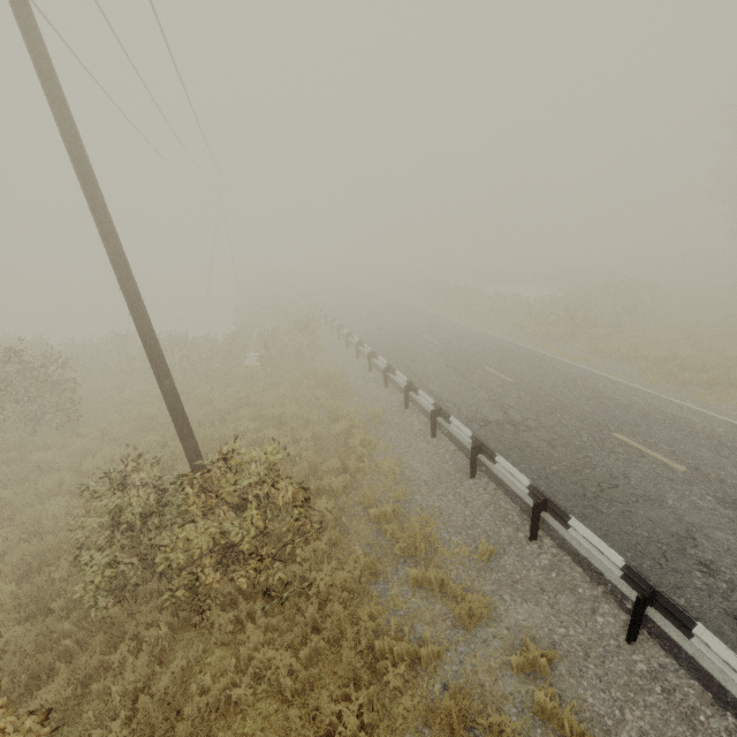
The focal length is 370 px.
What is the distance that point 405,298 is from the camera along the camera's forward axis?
112 ft

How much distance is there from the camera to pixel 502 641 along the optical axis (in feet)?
17.1

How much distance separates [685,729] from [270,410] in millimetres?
10606

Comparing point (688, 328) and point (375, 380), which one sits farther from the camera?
point (688, 328)

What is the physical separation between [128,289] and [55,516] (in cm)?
583

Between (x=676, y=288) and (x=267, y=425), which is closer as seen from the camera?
(x=267, y=425)

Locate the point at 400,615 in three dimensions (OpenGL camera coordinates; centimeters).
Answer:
(49, -382, -570)

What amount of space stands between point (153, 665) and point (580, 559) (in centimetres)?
691

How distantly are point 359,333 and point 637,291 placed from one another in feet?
58.6

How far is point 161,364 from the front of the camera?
666 cm

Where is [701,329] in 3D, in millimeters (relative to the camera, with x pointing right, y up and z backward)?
(17005, 1968, -18797)

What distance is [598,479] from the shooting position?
8.03m

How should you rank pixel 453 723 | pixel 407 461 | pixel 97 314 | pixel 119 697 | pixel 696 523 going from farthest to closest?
pixel 97 314 > pixel 407 461 > pixel 696 523 > pixel 119 697 > pixel 453 723

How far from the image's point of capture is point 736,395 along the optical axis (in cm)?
1190

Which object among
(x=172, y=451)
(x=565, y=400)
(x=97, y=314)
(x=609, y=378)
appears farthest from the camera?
(x=97, y=314)

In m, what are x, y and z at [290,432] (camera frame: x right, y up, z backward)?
(-2.29, -1.88, -10.84)

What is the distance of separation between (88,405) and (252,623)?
487 inches

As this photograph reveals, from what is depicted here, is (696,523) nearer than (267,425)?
Yes
